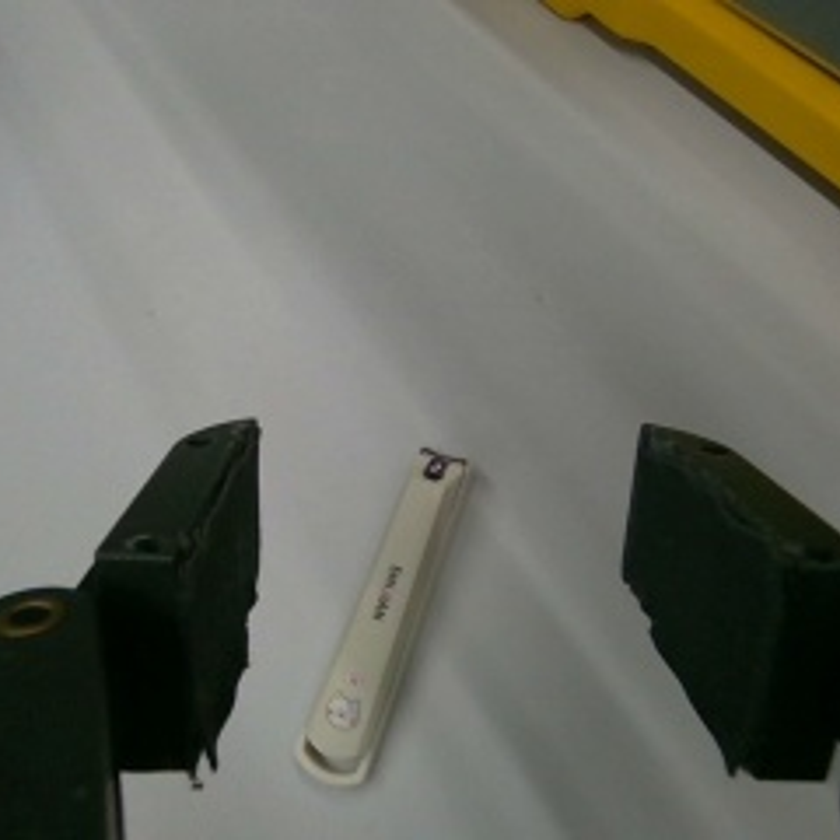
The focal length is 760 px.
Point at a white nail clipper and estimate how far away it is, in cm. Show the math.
Pixel: (390, 614)
Edge pixels: (328, 781), (438, 452)
Size in pixels = sqrt((438 - 328)^2 + (781 - 452)^2) = 347 px
Physical size: about 7.3 cm
Depth = focal length * physical size / size in pixels = 760 * 7.3 / 347 = 16.0 cm
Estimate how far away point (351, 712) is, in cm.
15.4
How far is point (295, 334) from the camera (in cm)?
20.3
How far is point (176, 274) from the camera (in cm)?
21.9
